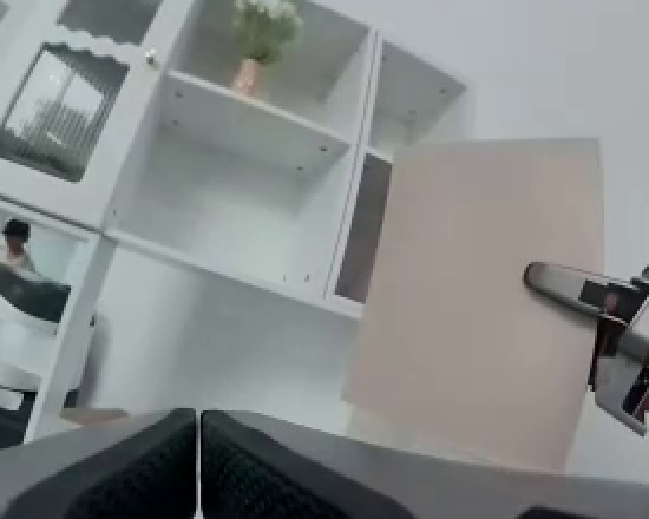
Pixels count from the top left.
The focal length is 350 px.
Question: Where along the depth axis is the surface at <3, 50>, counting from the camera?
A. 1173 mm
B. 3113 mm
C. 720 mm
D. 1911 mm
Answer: A.

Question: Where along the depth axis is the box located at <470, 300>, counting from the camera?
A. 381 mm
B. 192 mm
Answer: A.

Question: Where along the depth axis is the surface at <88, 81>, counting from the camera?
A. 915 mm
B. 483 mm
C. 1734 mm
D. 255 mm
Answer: B.

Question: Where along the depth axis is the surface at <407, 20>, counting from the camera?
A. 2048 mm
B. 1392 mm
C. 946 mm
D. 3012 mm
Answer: B.

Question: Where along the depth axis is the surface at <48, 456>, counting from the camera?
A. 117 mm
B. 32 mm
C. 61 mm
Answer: C.

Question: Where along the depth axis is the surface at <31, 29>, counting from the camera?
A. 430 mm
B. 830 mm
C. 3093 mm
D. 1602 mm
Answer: A.

